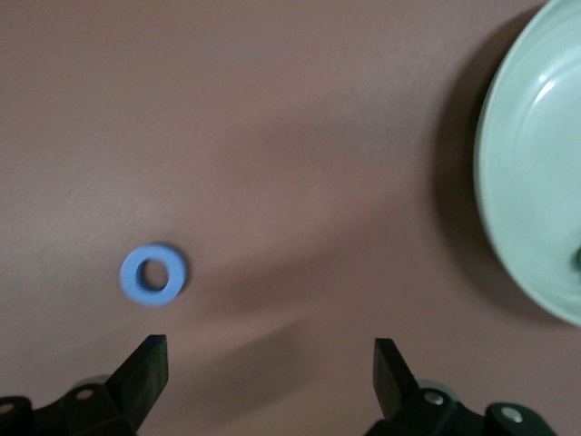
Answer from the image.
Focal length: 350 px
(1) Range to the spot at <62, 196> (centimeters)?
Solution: 18.0 cm or so.
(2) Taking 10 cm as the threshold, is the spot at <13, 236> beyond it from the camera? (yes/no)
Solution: yes
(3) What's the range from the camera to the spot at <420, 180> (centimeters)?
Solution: The spot at <420, 180> sits about 20.1 cm away.
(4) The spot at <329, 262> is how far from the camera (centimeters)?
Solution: The spot at <329, 262> sits about 20.0 cm away.
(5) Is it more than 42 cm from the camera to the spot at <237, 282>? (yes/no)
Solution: no
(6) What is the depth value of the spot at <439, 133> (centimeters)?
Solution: 19.9 cm or so.
